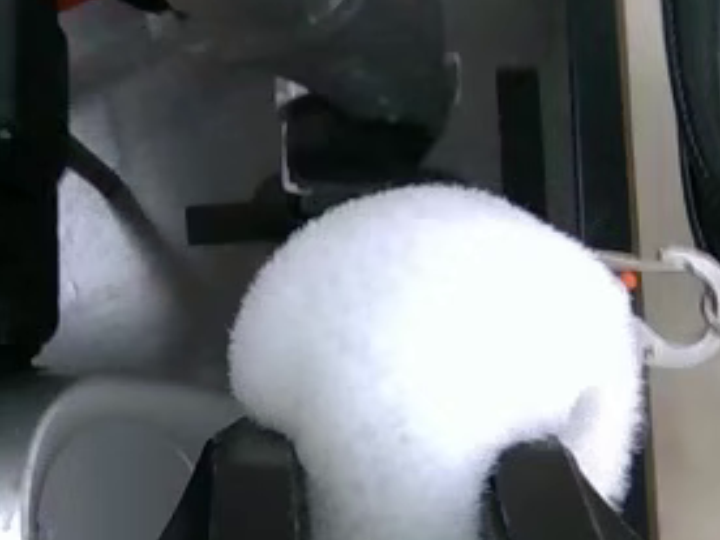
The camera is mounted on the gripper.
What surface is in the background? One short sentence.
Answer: It is a grey, slightly shiny surface with dark strips on it.
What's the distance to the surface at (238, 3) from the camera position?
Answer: 41.3 cm
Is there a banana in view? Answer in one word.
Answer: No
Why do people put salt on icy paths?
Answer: To melt the ice
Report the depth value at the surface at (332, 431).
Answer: 8.1 cm
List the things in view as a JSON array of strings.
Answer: ["white fluffy object", "two dark gripper fingers", "light-coloured clip or carabiner", "grey rounded container", "dark strips", "black object at the left edge", "black item at the top right"]
